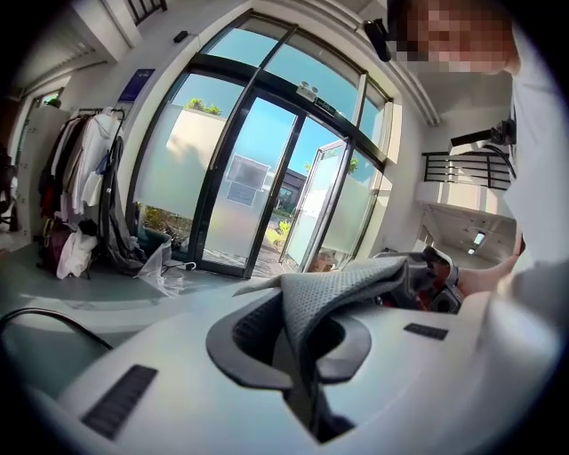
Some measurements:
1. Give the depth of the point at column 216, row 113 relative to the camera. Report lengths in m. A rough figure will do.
Approximately 1.22 m.
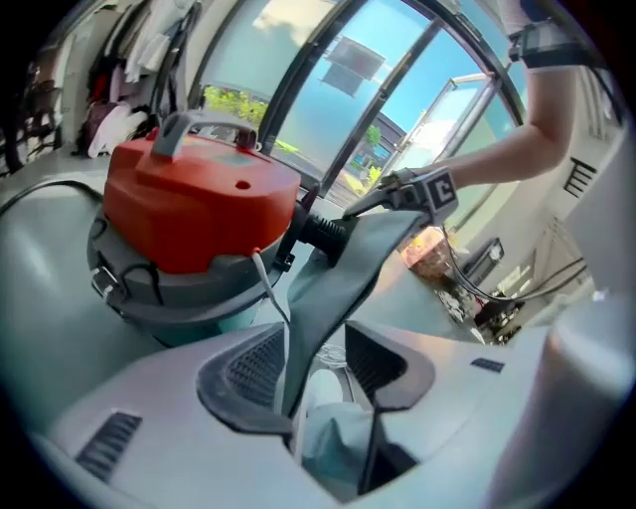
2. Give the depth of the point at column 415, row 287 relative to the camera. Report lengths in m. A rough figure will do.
Approximately 1.23 m.
